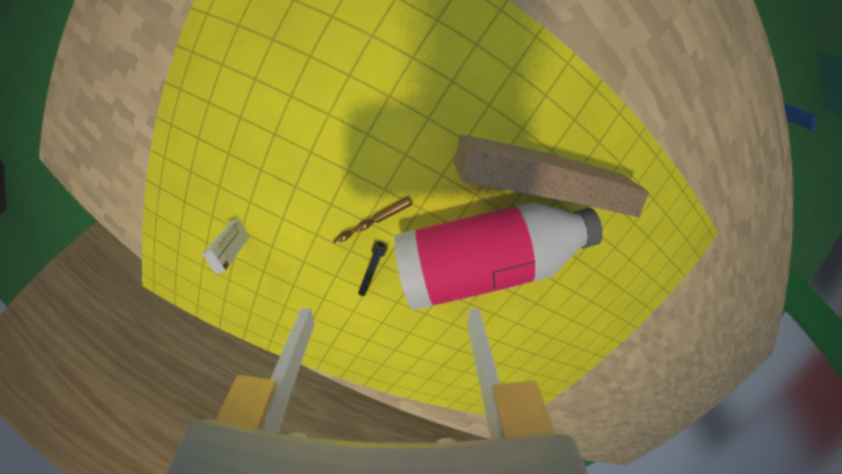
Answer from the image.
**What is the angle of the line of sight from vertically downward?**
31 deg

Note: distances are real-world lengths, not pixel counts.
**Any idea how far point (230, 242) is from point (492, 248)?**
19.7 centimeters

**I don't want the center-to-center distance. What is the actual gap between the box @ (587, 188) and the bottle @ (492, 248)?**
0.5 centimeters

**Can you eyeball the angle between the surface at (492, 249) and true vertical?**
51 deg

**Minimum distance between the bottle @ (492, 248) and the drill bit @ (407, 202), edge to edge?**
1.4 centimeters

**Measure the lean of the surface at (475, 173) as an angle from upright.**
90 deg

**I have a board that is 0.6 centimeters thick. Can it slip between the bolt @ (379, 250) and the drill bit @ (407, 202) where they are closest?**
yes

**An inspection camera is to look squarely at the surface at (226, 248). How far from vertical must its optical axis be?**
90 deg

